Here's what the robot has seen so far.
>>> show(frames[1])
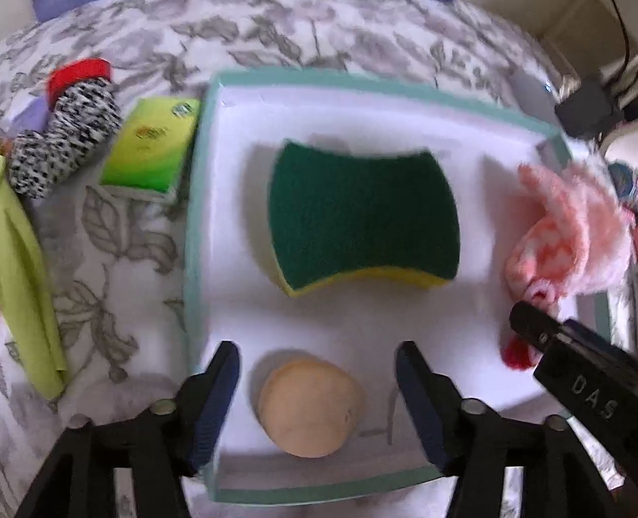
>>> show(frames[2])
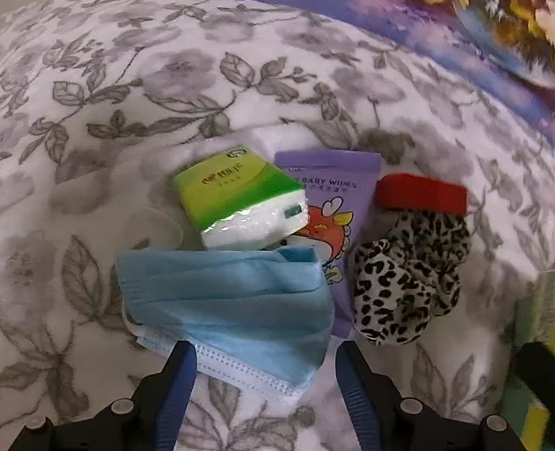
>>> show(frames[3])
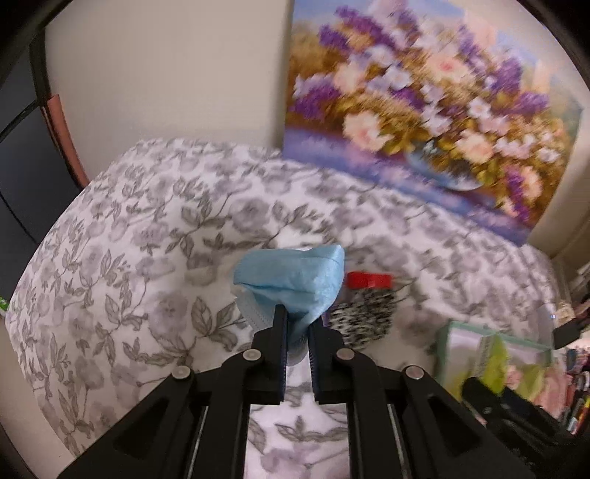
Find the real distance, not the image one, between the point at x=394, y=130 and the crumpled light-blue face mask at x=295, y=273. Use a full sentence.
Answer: Measured in 3D, the distance from the point at x=394, y=130 to the crumpled light-blue face mask at x=295, y=273 is 13.4 inches.
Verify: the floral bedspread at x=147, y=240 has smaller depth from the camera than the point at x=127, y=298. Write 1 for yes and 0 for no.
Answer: 0
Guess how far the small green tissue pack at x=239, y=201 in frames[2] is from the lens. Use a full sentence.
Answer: Looking through the camera, the small green tissue pack at x=239, y=201 in frames[2] is about 4.9 inches away.
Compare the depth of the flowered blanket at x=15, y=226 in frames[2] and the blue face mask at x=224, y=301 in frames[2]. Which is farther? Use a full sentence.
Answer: Depth comparison of the flowered blanket at x=15, y=226 in frames[2] and the blue face mask at x=224, y=301 in frames[2]: the farther is the flowered blanket.
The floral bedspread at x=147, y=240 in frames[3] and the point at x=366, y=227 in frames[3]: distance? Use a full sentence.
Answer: The direct distance between the floral bedspread at x=147, y=240 in frames[3] and the point at x=366, y=227 in frames[3] works out to 13.5 inches.
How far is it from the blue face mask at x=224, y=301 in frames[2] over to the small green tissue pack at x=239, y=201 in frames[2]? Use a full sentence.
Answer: The distance of the blue face mask at x=224, y=301 in frames[2] from the small green tissue pack at x=239, y=201 in frames[2] is about 1.6 inches.
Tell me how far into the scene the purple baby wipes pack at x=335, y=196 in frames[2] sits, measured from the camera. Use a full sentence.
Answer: In camera coordinates, the purple baby wipes pack at x=335, y=196 in frames[2] has a depth of 6.1 inches.
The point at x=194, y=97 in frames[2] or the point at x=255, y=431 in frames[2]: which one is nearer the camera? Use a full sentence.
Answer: In the comparison between the point at x=194, y=97 in frames[2] and the point at x=255, y=431 in frames[2], the closer to the camera is the point at x=255, y=431 in frames[2].
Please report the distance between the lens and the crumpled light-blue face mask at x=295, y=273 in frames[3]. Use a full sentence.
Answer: Judging by eye, the crumpled light-blue face mask at x=295, y=273 in frames[3] is 4.5 inches from the camera.
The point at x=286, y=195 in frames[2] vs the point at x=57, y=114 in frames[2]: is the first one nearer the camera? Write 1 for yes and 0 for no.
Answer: 1
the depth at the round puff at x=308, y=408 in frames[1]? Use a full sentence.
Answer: Judging by eye, the round puff at x=308, y=408 in frames[1] is 5.4 inches from the camera.
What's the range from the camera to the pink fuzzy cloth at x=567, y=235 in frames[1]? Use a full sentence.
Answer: The camera sees the pink fuzzy cloth at x=567, y=235 in frames[1] at a depth of 5.6 inches.
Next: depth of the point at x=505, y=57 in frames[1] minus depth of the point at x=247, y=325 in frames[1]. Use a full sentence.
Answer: The front-to-back separation from the point at x=247, y=325 in frames[1] back to the point at x=505, y=57 in frames[1] is 4.5 inches.
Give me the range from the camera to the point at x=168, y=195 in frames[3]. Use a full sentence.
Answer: The distance between the camera and the point at x=168, y=195 in frames[3] comes out to 14.3 inches.
